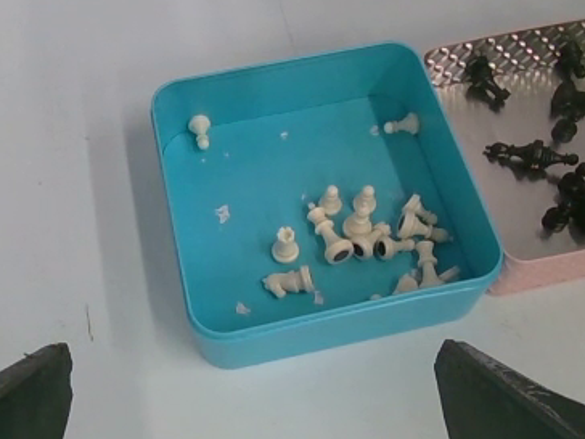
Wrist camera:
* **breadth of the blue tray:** 19.5 cm
